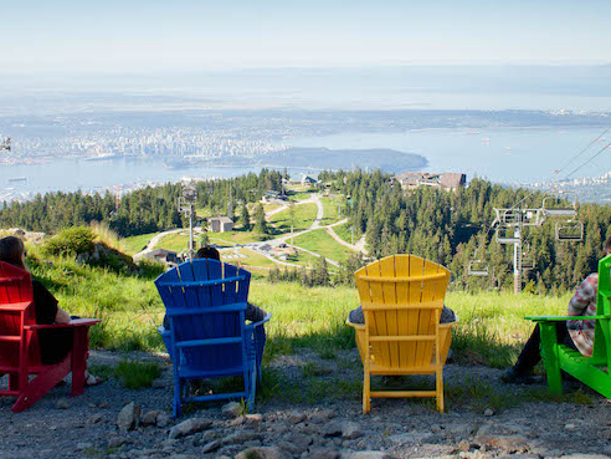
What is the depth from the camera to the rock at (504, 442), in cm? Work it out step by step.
Edges: (474, 441), (526, 440)
Actual size across the view ≈ 29.9 cm
Size in the image = √((526 - 474)² + (441 - 440)²) = 52 px
Focal length ≈ 680 px
Distance = focal length · actual size / size in the image = 680 · 29.9 / 52 = 391.0 cm
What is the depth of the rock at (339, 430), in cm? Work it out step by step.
Edges: (322, 427), (361, 430)
Actual size across the view ≈ 24.7 cm
Size in the image = √((361 - 322)² + (430 - 427)²) = 39 px
Distance = focal length · actual size / size in the image = 680 · 24.7 / 39 = 430.7 cm
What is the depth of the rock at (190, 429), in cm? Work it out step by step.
Edges: (168, 433), (211, 420)
Actual size across the view ≈ 28.4 cm
Size in the image = √((211 - 168)² + (433 - 420)²) = 45 px
Distance = focal length · actual size / size in the image = 680 · 28.4 / 45 = 429.2 cm
